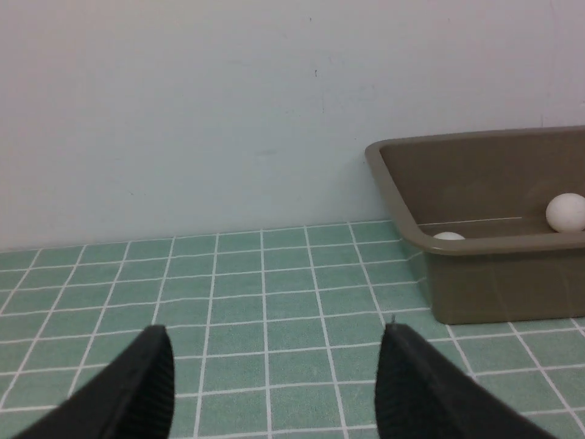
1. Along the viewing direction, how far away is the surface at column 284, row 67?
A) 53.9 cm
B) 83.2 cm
A) 53.9 cm
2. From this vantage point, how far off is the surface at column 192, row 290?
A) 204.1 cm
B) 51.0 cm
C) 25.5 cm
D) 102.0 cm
B) 51.0 cm
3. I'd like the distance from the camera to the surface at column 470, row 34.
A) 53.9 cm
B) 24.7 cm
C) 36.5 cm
A) 53.9 cm
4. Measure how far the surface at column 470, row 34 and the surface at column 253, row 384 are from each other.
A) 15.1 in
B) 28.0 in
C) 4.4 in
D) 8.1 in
A) 15.1 in
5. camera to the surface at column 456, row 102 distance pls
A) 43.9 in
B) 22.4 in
B) 22.4 in
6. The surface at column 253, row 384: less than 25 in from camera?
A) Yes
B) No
A) Yes
